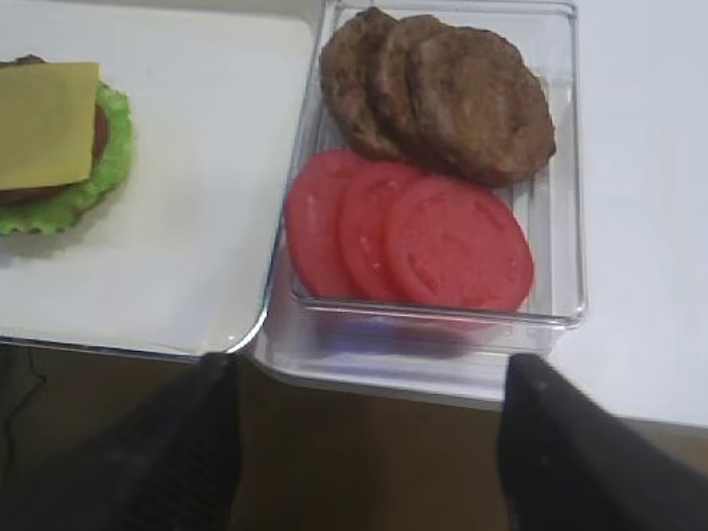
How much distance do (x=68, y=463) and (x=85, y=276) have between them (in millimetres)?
319

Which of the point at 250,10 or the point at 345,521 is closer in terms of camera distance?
the point at 250,10

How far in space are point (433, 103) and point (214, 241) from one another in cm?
13.9

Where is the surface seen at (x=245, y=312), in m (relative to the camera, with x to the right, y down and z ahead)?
(-0.055, 0.024, 0.363)

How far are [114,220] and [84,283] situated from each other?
1.57 inches

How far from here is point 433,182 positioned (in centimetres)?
35.6

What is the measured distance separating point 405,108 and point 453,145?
31mm

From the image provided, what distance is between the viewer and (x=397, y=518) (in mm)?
1093

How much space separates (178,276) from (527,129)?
202mm

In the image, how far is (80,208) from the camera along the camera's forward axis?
0.380m

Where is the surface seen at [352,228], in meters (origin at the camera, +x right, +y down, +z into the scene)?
(-0.001, -0.017, 0.333)

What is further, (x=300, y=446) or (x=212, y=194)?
(x=300, y=446)

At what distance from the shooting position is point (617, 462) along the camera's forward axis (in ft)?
0.266

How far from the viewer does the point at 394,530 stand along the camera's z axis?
1.087 metres

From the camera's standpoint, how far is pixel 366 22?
37.9cm

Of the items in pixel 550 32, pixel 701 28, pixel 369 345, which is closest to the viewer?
pixel 369 345

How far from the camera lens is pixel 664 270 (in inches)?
14.25

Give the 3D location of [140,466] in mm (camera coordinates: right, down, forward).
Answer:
(-24, 22, 80)

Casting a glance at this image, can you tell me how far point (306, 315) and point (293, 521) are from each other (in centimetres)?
83.3

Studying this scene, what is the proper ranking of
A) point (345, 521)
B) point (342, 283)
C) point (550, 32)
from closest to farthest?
point (342, 283) → point (550, 32) → point (345, 521)

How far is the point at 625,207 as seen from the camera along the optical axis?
0.380 m

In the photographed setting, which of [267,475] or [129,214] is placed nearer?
[129,214]

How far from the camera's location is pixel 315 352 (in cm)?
35.5
